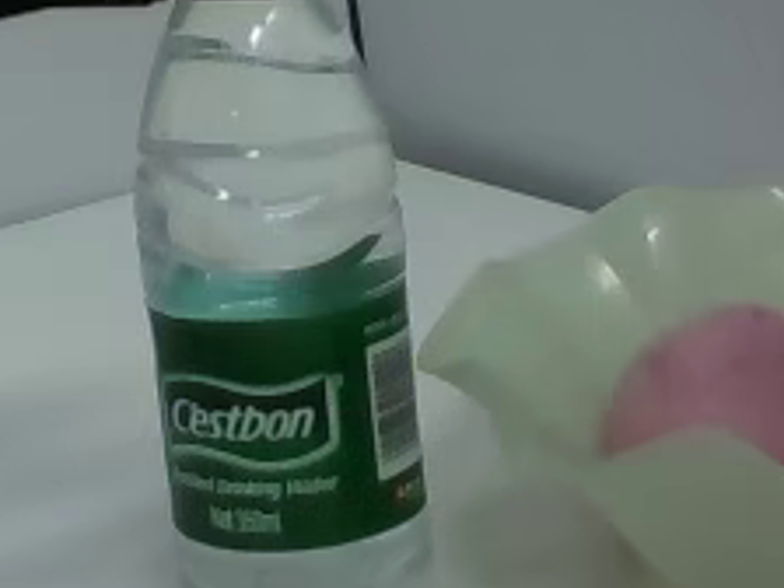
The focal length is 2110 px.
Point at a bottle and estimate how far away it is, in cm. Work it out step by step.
Pixel: (271, 169)
Edge pixels: (143, 278), (404, 248)
Span in pixels = sqrt((404 - 143)^2 + (278 - 248)^2) = 263 px
Real span ≈ 5.7 cm
Depth = focal length * real span / span in pixels = 2110 * 5.7 / 263 = 45.7 cm
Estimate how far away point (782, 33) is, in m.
0.68
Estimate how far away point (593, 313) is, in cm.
56.1
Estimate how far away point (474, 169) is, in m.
0.89
